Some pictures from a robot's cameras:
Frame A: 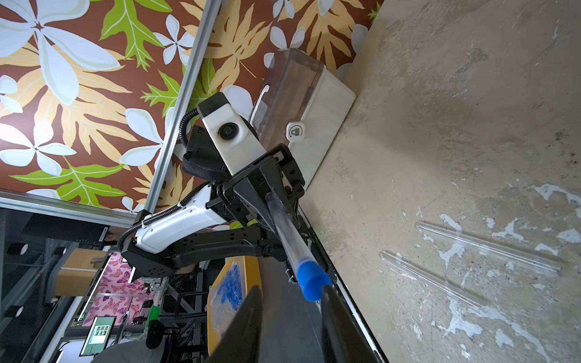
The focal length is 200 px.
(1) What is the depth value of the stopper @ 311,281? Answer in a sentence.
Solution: In camera coordinates, the stopper @ 311,281 has a depth of 0.108 metres.
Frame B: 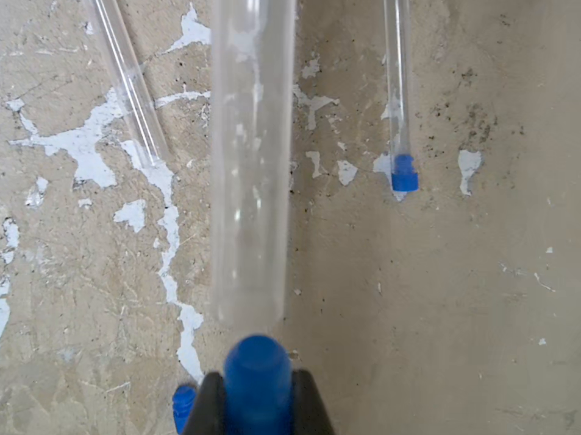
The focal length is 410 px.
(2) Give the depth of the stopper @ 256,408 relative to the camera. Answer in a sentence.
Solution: In camera coordinates, the stopper @ 256,408 has a depth of 0.084 metres.
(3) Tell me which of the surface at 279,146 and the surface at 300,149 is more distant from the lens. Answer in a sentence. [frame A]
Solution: Of the two, the surface at 279,146 and the surface at 300,149, the farther is the surface at 300,149.
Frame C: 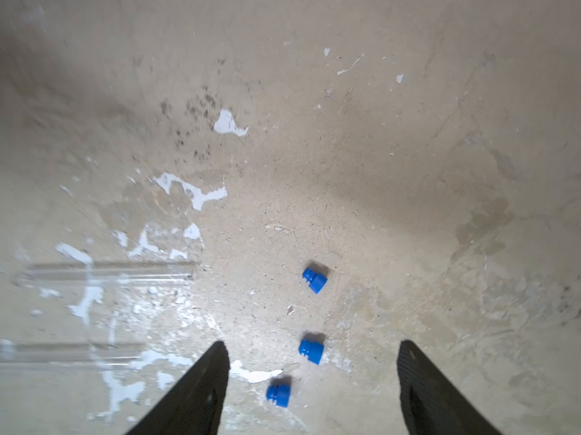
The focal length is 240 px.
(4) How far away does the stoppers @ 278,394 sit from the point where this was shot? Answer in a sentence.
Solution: The camera sees the stoppers @ 278,394 at a depth of 0.214 metres.
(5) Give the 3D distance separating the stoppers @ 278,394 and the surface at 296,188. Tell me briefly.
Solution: Straight-line distance, the stoppers @ 278,394 to the surface at 296,188: 0.168 metres.
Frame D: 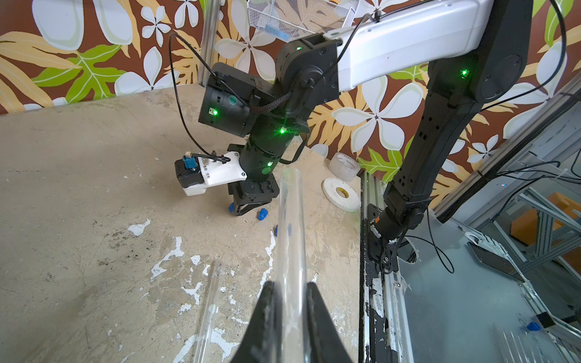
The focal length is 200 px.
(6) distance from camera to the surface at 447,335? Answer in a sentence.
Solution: Along the camera's viewing axis, the surface at 447,335 is 0.390 metres out.
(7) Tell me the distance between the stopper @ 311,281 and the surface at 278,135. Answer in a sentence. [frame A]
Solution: As the crow flies, the stopper @ 311,281 to the surface at 278,135 is 0.458 metres.
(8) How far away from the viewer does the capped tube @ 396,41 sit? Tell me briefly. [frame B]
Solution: The capped tube @ 396,41 is at a depth of 0.252 metres.
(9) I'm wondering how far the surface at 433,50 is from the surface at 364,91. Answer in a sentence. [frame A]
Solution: Measured point to point, the surface at 364,91 and the surface at 433,50 are 0.166 metres apart.
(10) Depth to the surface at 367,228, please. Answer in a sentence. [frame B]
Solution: The camera sees the surface at 367,228 at a depth of 0.272 metres.
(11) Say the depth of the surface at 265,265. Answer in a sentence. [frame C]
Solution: The surface at 265,265 has a depth from the camera of 0.227 metres.
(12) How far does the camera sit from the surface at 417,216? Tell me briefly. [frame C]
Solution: The depth of the surface at 417,216 is 0.217 metres.
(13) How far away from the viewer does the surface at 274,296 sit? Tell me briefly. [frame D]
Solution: The surface at 274,296 sits 0.081 metres from the camera.
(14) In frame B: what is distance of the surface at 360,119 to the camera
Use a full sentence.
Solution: The distance between the camera and the surface at 360,119 comes out to 0.253 metres.
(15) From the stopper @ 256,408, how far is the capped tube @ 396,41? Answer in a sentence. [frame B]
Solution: distance from the stopper @ 256,408 to the capped tube @ 396,41 is roughly 0.228 metres
